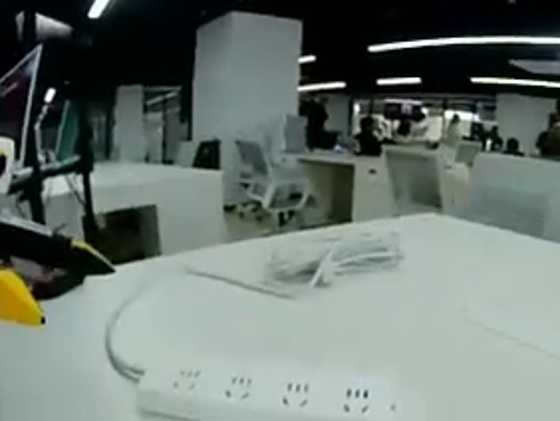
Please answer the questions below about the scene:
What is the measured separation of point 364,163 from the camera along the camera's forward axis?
312.3cm

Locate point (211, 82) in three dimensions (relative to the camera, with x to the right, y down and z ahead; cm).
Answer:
(-77.7, -142.3, 445.4)

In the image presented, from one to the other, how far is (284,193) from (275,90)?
151.5 cm

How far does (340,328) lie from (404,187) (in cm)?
188.1

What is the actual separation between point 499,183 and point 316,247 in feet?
2.684

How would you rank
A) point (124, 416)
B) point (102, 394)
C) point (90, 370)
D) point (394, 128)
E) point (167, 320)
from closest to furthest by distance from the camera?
point (124, 416) < point (102, 394) < point (90, 370) < point (167, 320) < point (394, 128)

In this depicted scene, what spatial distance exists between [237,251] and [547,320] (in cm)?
54.9

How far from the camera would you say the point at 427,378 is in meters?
0.344

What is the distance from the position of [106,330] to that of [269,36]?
4.484 metres

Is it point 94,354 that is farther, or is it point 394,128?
point 394,128

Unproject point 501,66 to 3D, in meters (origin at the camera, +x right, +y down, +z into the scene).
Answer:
(2.627, -1.955, 4.551)

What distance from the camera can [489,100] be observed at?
4691 millimetres

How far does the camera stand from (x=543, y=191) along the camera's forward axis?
104.3cm

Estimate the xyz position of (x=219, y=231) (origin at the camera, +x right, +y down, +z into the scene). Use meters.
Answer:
(-0.362, 0.116, 2.500)

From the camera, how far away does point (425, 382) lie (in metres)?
0.337

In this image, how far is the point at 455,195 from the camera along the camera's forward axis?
189.0cm

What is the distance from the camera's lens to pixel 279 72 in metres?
4.541

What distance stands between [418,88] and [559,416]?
5.348 m

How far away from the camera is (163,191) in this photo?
7.445ft

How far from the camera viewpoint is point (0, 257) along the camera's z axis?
0.316 m

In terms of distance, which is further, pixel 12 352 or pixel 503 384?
pixel 12 352

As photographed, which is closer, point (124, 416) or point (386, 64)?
point (124, 416)

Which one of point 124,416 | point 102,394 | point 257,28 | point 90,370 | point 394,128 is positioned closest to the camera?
point 124,416
